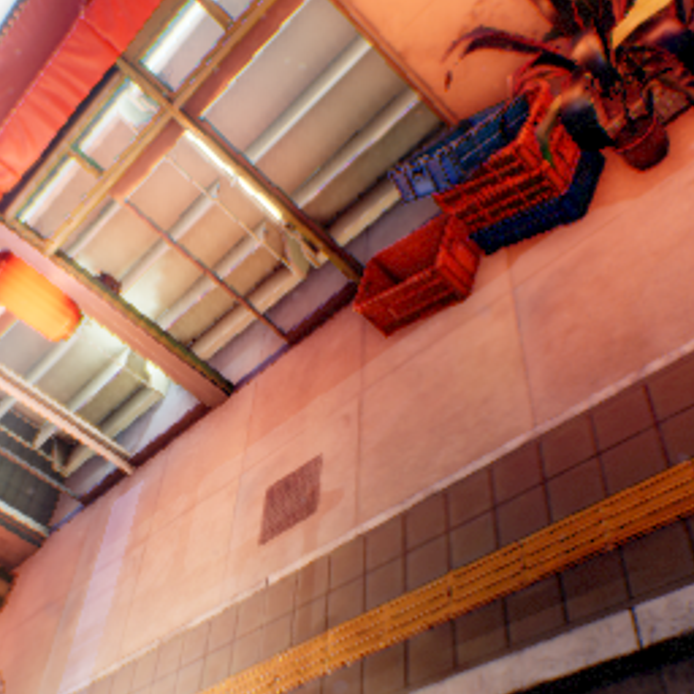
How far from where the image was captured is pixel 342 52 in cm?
906

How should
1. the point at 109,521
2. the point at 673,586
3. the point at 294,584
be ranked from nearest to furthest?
1. the point at 673,586
2. the point at 294,584
3. the point at 109,521

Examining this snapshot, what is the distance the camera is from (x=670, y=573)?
4.26 metres

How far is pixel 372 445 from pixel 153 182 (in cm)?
466

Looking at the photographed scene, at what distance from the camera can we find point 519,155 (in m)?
6.49

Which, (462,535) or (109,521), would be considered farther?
(109,521)

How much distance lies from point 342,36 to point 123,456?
5.10 meters

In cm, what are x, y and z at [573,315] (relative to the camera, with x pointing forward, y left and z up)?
(610, -144, 15)

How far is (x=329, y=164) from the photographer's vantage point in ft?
31.6

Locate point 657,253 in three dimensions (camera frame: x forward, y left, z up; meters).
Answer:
(5.91, -1.88, 0.52)

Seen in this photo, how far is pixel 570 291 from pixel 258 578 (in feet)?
10.2

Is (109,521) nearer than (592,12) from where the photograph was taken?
No

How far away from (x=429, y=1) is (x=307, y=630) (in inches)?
182

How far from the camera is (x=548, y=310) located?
20.8ft

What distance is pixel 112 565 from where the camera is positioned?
353 inches

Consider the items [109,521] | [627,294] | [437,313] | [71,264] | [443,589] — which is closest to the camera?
[443,589]

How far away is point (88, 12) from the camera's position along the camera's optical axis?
19.6 ft

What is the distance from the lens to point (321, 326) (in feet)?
29.1

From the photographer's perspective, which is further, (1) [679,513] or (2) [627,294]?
(2) [627,294]

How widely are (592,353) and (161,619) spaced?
433cm

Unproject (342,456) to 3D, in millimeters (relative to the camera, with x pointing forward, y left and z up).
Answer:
(7012, 61, -917)

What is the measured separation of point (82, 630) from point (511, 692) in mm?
5587

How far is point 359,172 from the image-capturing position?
9799 millimetres
